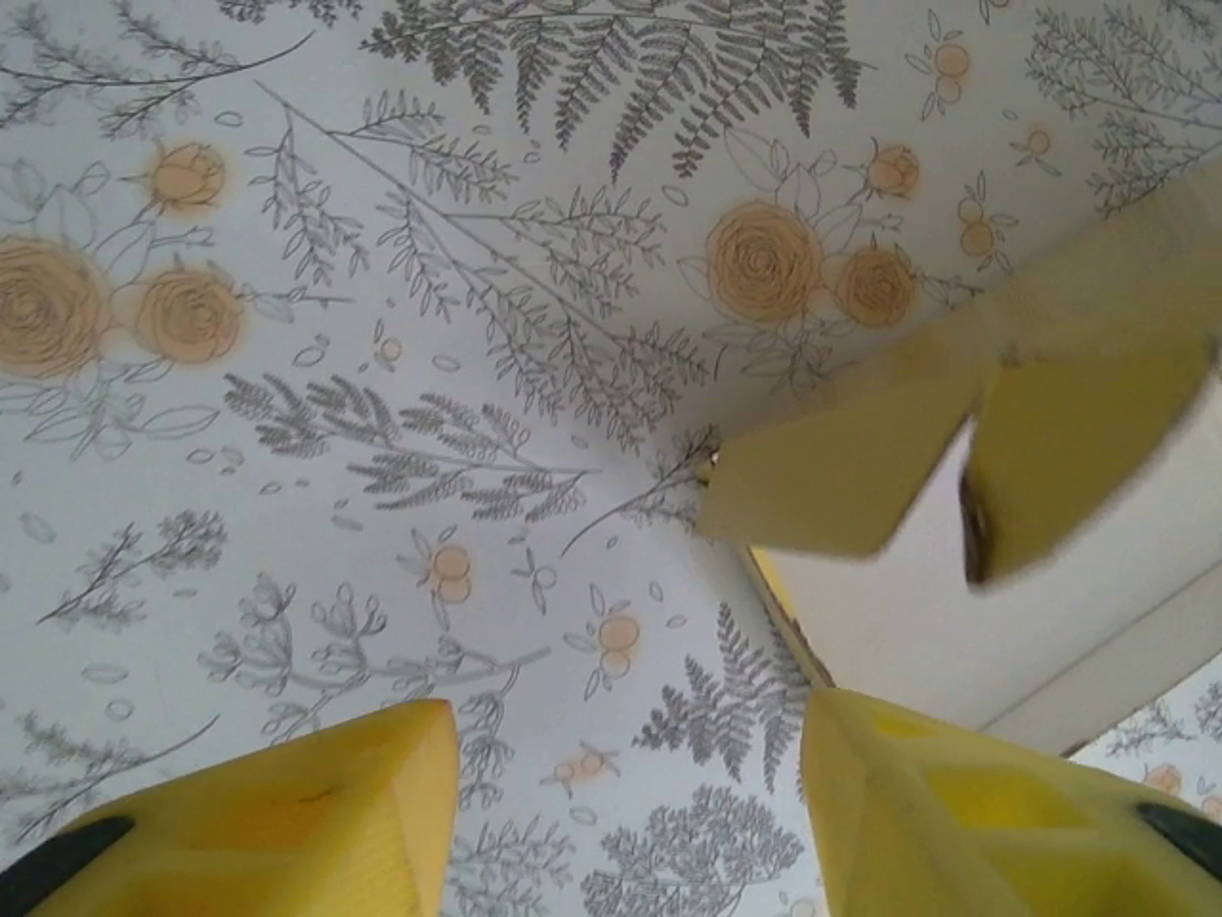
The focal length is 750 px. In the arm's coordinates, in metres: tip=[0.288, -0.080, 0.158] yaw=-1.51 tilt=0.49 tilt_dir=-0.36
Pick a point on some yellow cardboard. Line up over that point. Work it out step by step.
Yellow cardboard: at (1079, 362)
Going straight down, the gripper lands at: (530, 567)
Error right in the picture ≈ 0.039 m
Error up in the picture ≈ 0.044 m
Picture right, in the arm's axes = (cos(yaw), sin(yaw)) = (cos(-1.51), sin(-1.51)) = (0.061, -0.998)
Picture up, in the arm's axes = (-sin(yaw), cos(yaw)) = (0.998, 0.061)
Move = error right × picture right + error up × picture up = 0.039 × (0.061, -0.998) + 0.044 × (0.998, 0.061) = (0.046, -0.036) m
New position = tip + move = (0.288, -0.080) + (0.046, -0.036) = (0.334, -0.116) m
Length of the move = √(0.046² + (-0.036)²) = 0.058 m
Lined up already (within 0.02 m)? 0.058 ≥ 0.02, so no
